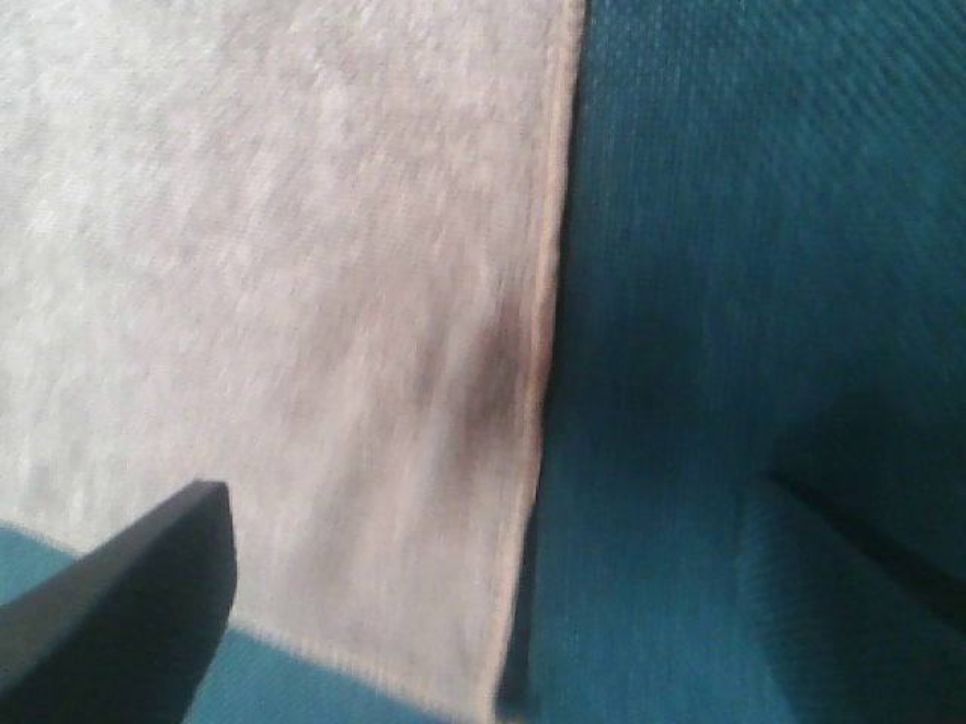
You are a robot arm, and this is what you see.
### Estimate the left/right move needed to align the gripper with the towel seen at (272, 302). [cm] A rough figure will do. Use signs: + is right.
-4

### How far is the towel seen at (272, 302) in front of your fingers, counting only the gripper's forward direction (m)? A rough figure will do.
0.05

